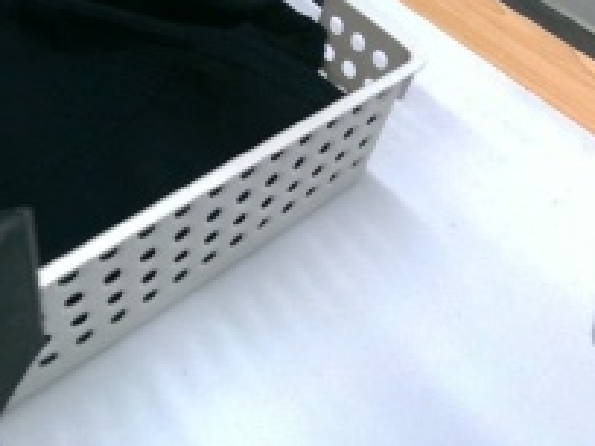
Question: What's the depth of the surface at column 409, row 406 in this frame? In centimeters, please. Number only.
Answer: 26.4

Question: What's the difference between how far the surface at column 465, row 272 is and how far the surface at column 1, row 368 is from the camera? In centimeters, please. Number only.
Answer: 22.6

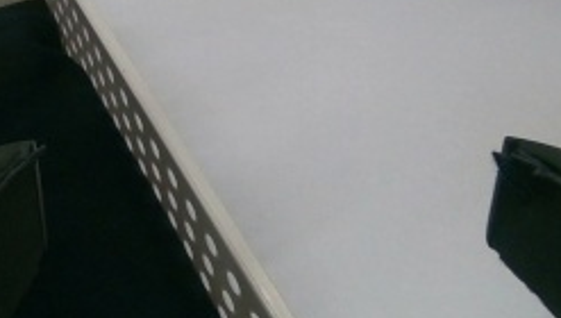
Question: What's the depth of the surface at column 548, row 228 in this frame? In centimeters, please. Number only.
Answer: 8.6

